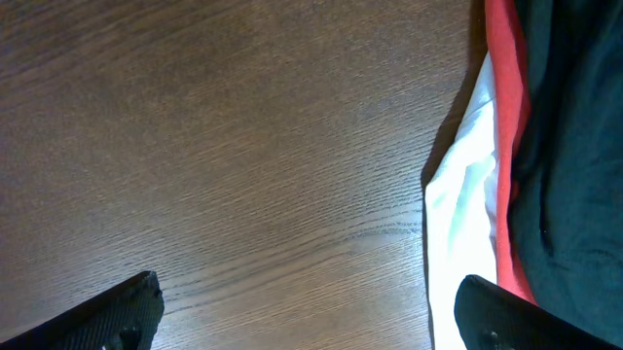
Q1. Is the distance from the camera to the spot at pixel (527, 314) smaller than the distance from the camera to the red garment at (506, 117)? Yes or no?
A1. Yes.

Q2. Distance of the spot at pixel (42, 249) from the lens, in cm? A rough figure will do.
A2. Around 22 cm.

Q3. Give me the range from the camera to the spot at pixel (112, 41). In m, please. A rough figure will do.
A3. Around 0.18 m.

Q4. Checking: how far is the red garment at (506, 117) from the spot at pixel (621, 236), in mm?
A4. Around 127 mm.

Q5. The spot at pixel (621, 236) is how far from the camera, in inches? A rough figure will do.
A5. Around 8 in.

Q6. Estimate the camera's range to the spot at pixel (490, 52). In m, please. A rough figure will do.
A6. Around 0.18 m.

